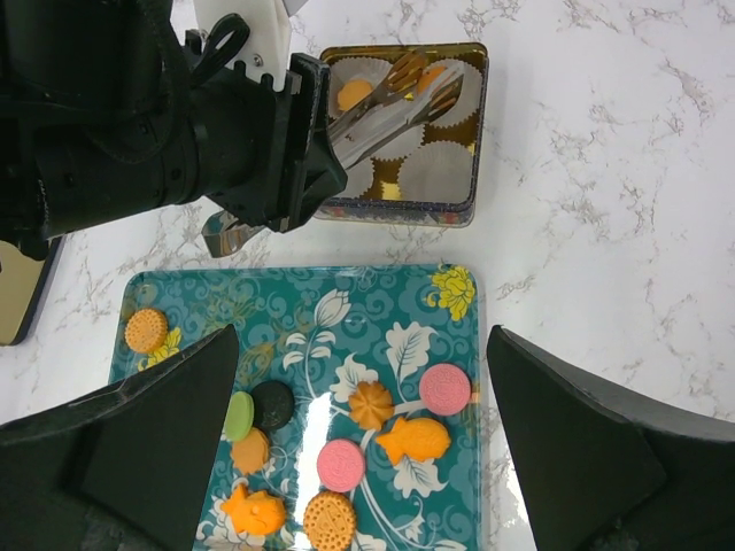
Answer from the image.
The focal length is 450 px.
Prompt: Dragging the mouse pointer from the black cookie at <271, 395> to the white paper cup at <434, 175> in this image, which way would it move, right or left?
A: right
B: left
Response: A

Prompt: Passing an item from the spot of the orange cookie at <146, 330> to the spot of the white paper cup, which image direction does it move: left or right?
A: right
B: left
Response: A

Prompt: Cutting away the image from the bottom up, is the white paper cup gone before the black cookie at <271, 395>?
A: yes
B: no
Response: B

Prompt: On a mirror-reversed display of this view, which side of the orange cookie at <146, 330> would the black cookie at <271, 395> show up on, right or left?
A: right
B: left
Response: B

